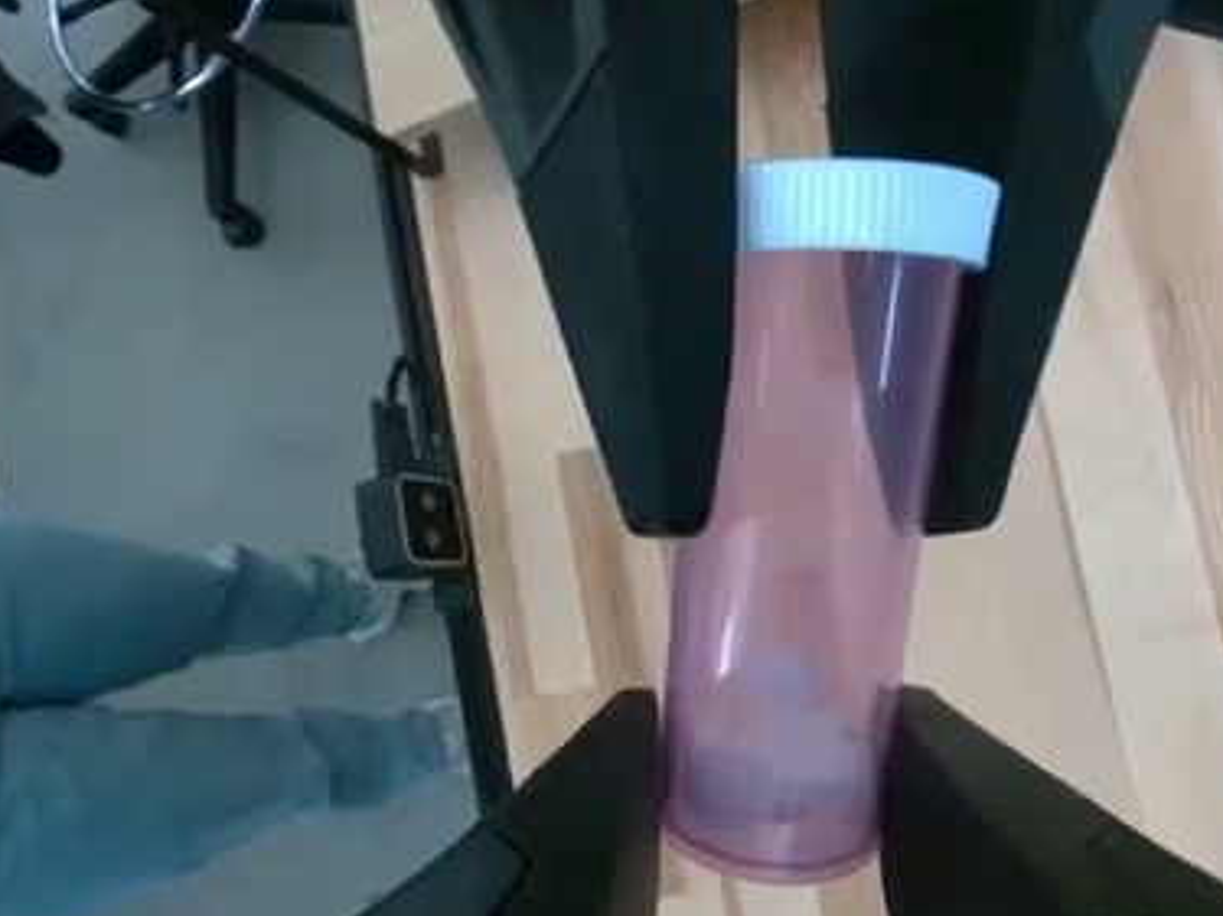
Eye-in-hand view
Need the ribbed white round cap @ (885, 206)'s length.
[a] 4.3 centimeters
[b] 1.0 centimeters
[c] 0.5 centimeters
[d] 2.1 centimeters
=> d
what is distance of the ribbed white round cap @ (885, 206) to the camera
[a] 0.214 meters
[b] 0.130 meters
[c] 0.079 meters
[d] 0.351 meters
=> c
